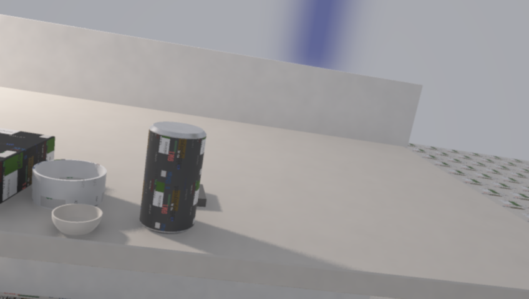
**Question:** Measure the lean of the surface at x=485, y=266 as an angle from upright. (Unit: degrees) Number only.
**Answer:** 90

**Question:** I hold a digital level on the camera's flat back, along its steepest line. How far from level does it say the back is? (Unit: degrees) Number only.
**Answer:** 77

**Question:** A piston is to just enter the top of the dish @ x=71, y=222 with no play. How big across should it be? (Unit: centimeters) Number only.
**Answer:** 4.9

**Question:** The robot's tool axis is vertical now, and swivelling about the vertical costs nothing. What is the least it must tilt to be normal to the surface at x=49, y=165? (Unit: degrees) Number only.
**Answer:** 90

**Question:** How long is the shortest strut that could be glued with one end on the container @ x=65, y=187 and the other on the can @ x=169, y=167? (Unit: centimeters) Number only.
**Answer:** 6.1

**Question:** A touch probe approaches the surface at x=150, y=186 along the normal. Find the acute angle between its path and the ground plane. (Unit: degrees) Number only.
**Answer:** 0

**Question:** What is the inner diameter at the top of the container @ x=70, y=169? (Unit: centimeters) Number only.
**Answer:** 8.1

